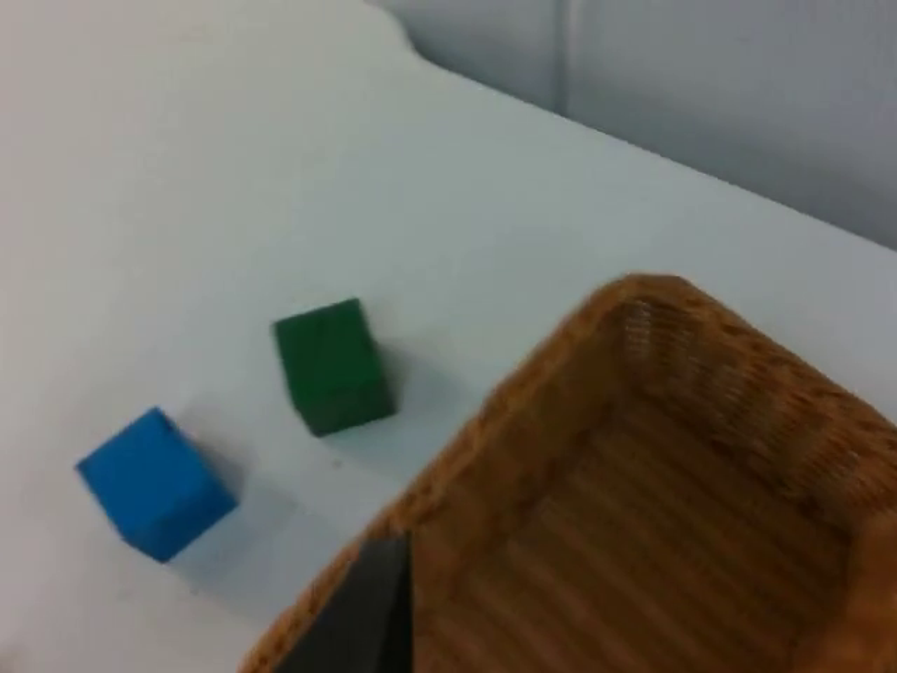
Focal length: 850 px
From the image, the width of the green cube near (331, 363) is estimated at 5 cm.
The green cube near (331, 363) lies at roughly 43 cm from the camera.
